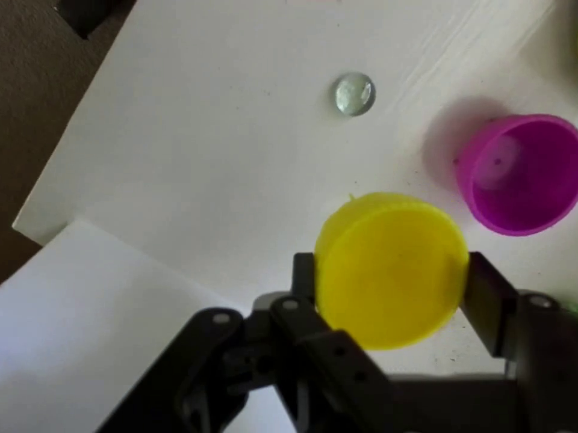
- Of point (10, 316) and point (259, 33), which is a longer way from the camera? Tell me briefly.
- Point (259, 33), by depth.
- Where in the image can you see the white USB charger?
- I can't answer that: there isn't a white USB charger in the photo.
- Find the yellow bowl. Give the pixel, then the depth in cm.
- (392, 282), 16.2 cm
- How distant is the purple bowl at (541, 168) from point (354, 131)? Measure in cm. Tell me briefly.
- roughly 10.1 cm
